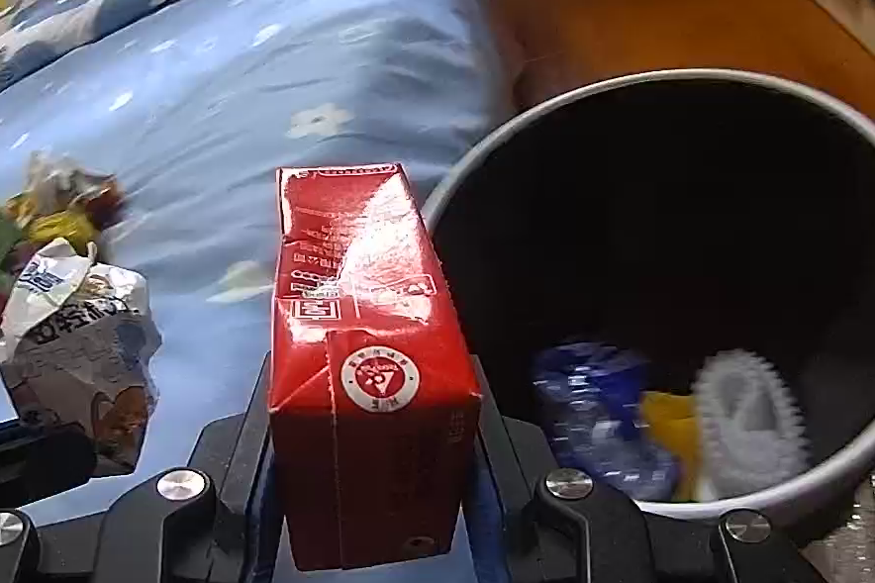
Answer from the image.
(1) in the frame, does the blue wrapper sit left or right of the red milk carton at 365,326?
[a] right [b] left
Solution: a
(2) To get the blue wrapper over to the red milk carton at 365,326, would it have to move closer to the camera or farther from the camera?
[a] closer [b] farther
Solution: a
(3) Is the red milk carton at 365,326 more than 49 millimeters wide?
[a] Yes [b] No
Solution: b
